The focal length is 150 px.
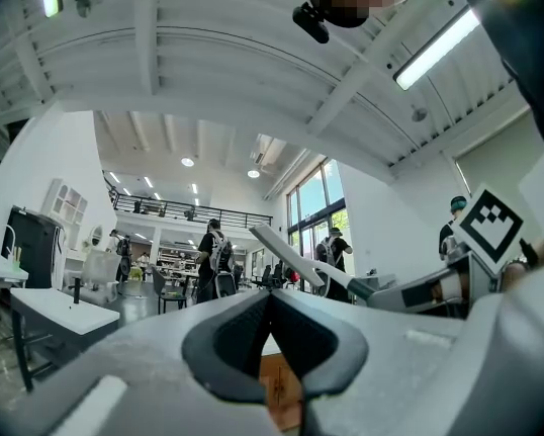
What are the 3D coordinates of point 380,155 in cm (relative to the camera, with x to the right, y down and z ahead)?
(182.6, -103.3, 214.2)

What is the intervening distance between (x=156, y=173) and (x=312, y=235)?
281.02 inches

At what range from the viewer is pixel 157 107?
1.114 m

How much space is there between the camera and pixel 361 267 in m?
2.920

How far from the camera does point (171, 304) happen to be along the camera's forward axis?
100.24 inches

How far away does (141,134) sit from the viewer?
14.876ft

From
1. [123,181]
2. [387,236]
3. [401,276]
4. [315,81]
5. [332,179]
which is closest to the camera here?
[315,81]

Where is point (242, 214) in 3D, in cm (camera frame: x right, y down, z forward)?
(-140.1, -13.8, 706.3)

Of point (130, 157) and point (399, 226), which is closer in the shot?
point (399, 226)

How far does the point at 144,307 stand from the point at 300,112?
3952 mm

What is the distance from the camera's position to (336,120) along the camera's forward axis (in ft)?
5.370

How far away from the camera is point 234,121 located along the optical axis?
1420mm

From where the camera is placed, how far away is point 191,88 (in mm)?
1174

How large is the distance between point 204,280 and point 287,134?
2.101 meters

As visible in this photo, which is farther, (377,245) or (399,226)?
(377,245)

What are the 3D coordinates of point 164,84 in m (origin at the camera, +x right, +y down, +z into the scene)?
(-1.123, -1.409, 1.062)

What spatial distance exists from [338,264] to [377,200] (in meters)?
1.587

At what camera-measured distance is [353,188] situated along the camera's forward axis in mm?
3327

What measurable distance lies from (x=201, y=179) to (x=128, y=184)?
142.71 inches

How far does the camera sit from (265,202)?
7691mm

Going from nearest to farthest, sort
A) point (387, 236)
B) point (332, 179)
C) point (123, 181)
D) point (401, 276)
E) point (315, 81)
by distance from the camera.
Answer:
point (315, 81) < point (401, 276) < point (387, 236) < point (332, 179) < point (123, 181)

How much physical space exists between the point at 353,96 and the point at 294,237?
17.094ft

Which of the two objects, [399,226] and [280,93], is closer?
[280,93]
